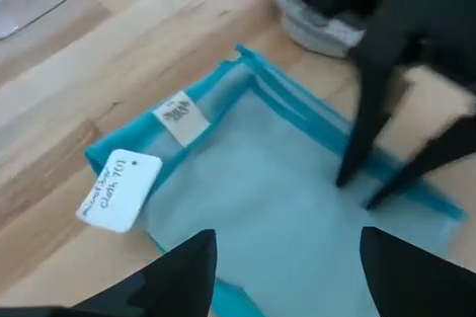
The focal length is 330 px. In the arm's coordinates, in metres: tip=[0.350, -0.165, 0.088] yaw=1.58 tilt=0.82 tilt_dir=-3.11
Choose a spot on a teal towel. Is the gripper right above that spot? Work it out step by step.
Teal towel: at (233, 303)
Going straight down, the gripper lands at: (277, 291)
Error right in the picture ≈ -0.027 m
Error up in the picture ≈ -0.007 m
Picture right, in the arm's axes = (cos(yaw), sin(yaw)) = (cos(1.58), sin(1.58)) = (-0.009, 1.000)
Picture up, in the arm's axes = (-sin(yaw), cos(yaw)) = (-1.000, -0.009)
Move = error right × picture right + error up × picture up = -0.027 × (-0.009, 1.000) + (-0.007) × (-1.000, -0.009) = (0.007, -0.027) m
New position = tip + move = (0.350, -0.165) + (0.007, -0.027) = (0.357, -0.192) m
Length of the move = √(0.007² + (-0.027)²) = 0.028 m
Lined up (within 0.02 m)? 0.028 ≥ 0.02, so no
